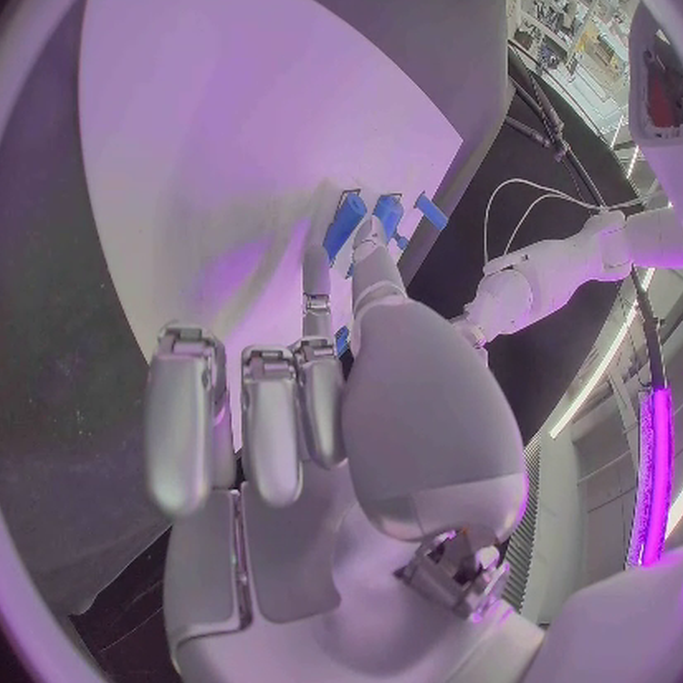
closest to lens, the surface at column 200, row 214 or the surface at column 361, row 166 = surface at column 200, row 214
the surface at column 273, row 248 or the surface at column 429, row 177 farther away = surface at column 429, row 177
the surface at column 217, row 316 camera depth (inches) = 4.6
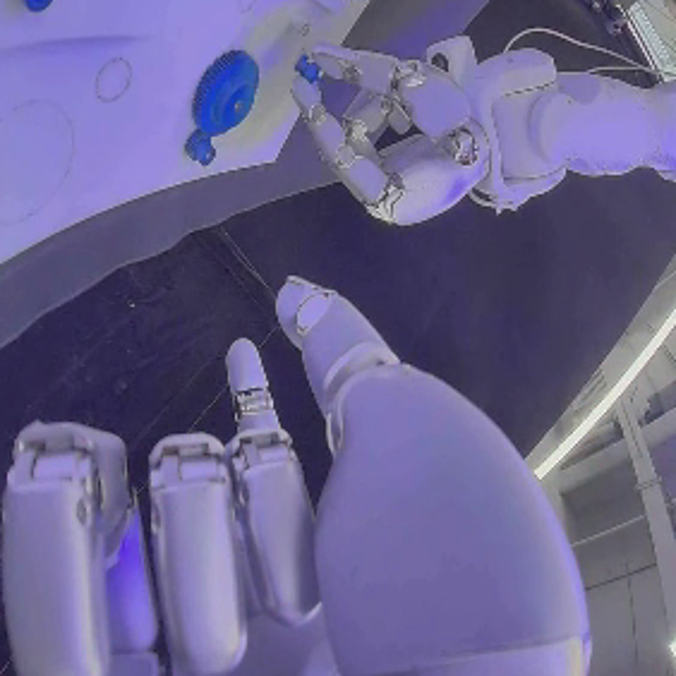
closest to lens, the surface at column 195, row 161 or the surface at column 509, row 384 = surface at column 195, row 161
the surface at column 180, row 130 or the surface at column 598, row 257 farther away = surface at column 598, row 257
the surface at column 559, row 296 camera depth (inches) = 33.0
